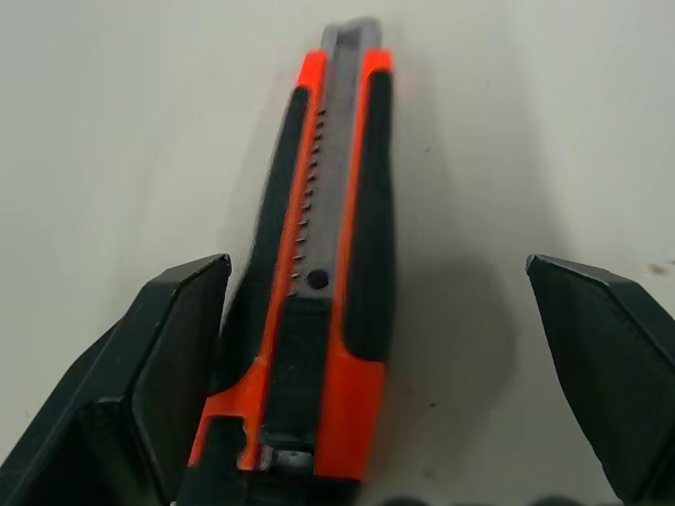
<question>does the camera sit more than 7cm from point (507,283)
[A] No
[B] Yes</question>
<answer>B</answer>
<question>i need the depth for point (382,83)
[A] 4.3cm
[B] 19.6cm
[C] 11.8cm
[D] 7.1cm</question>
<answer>C</answer>
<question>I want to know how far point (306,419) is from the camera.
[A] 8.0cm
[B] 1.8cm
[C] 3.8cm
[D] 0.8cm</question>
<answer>A</answer>
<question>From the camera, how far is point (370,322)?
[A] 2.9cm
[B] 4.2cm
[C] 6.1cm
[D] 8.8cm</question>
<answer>D</answer>
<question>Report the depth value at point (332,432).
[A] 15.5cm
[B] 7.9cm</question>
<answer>B</answer>
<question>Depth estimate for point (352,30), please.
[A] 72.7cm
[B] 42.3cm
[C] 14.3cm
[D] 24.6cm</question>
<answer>C</answer>
